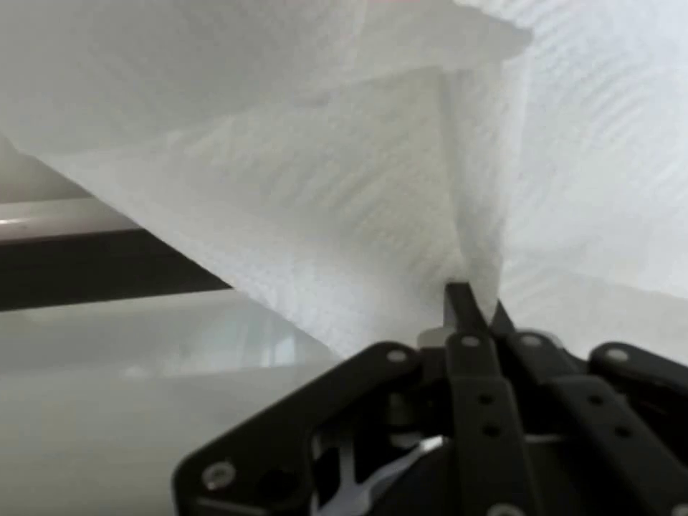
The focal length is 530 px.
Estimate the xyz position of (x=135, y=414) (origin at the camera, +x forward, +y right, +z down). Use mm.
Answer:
(259, -99, 75)

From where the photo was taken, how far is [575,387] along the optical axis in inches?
3.90

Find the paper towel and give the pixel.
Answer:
(360, 208)

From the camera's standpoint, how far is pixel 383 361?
0.383 feet

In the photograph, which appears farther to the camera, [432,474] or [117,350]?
[117,350]

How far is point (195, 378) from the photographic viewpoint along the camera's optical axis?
0.256 m

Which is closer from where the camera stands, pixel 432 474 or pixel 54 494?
pixel 432 474

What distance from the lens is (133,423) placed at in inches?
10.20

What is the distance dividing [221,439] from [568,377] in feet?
0.225

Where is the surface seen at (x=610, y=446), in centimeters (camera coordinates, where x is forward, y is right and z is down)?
(8.3, 4.3, 3.1)

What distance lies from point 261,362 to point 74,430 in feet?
0.310

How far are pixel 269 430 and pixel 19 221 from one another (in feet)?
0.568

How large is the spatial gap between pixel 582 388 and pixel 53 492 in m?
0.262

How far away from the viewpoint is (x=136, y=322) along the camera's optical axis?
25.1 centimetres

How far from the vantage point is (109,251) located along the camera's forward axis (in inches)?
7.77

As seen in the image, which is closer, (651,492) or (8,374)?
(651,492)

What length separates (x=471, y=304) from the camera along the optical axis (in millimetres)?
149

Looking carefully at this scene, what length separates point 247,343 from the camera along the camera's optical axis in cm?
25.4
